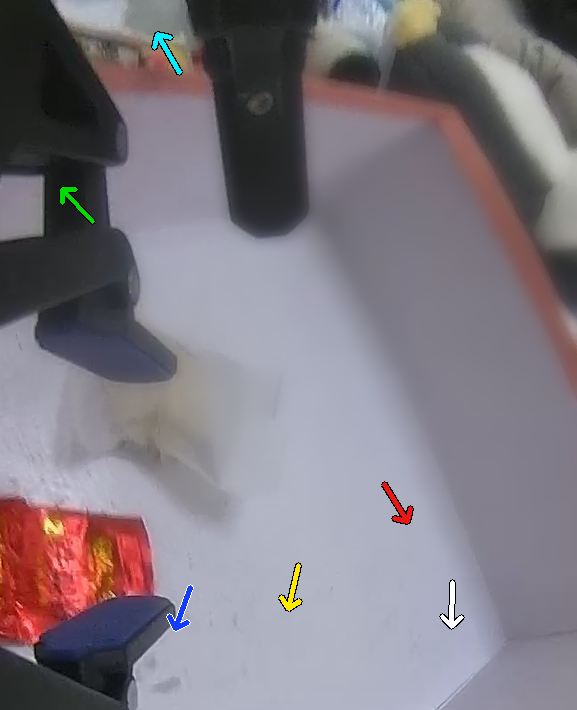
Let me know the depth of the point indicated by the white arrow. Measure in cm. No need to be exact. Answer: about 35 centimetres
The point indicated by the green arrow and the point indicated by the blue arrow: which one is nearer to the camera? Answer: the point indicated by the green arrow
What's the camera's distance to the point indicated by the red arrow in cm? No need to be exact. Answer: about 36 centimetres
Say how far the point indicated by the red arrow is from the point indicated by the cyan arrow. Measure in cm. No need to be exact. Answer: about 35 centimetres
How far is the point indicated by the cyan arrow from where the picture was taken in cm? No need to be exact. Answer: about 40 centimetres
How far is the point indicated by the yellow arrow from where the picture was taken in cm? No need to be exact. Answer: about 30 centimetres
